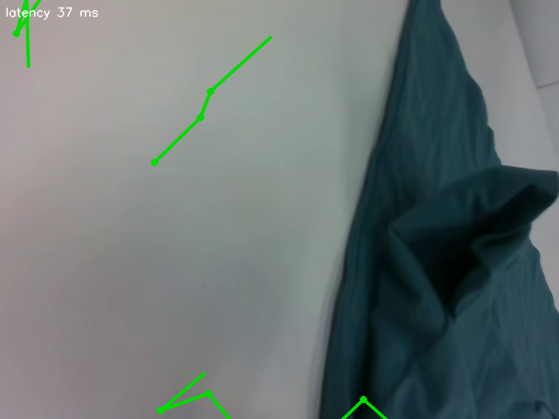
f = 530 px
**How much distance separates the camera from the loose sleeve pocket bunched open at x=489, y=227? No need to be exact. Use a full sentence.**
The camera is separated from the loose sleeve pocket bunched open at x=489, y=227 by 260mm.

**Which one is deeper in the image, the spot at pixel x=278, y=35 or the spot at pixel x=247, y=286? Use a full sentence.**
Comparing the spot at pixel x=278, y=35 and the spot at pixel x=247, y=286, the more distant object is the spot at pixel x=278, y=35.

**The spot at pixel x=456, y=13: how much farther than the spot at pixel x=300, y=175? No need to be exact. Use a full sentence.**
The extra depth of the spot at pixel x=456, y=13 over the spot at pixel x=300, y=175 is 287mm.

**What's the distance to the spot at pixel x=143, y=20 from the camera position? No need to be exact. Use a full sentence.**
The camera's distance to the spot at pixel x=143, y=20 comes out to 163mm.

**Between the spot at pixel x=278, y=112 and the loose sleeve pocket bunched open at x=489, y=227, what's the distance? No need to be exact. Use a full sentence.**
The spot at pixel x=278, y=112 and the loose sleeve pocket bunched open at x=489, y=227 are 121mm apart.

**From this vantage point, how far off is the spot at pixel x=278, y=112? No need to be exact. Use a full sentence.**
Along the camera's viewing axis, the spot at pixel x=278, y=112 is 219mm out.

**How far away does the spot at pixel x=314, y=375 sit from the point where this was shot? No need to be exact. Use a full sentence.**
In this image, the depth of the spot at pixel x=314, y=375 is roughly 207mm.

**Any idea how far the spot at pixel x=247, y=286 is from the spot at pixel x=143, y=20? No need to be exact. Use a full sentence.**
distance from the spot at pixel x=247, y=286 to the spot at pixel x=143, y=20 is roughly 91mm

